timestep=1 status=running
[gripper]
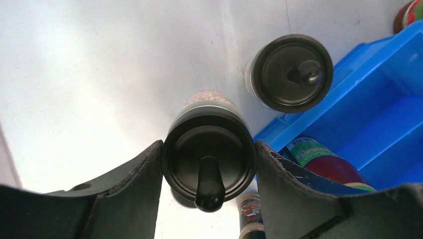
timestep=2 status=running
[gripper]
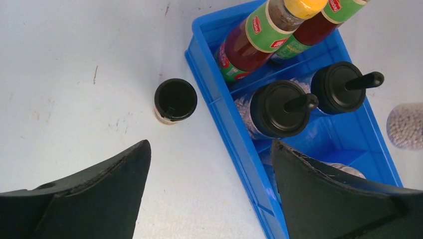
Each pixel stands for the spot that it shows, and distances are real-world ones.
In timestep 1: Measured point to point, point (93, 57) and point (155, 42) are 9.0 centimetres apart.
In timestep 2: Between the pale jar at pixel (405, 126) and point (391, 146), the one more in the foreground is the pale jar at pixel (405, 126).
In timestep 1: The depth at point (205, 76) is 28.0 centimetres.
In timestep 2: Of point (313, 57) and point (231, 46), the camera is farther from point (313, 57).
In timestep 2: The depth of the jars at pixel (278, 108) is 22.1 centimetres.
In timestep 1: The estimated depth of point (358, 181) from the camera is 15.7 centimetres.
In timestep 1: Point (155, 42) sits 27.8 centimetres from the camera.
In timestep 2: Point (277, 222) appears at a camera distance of 26.5 centimetres.
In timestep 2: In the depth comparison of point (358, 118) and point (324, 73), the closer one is point (324, 73).
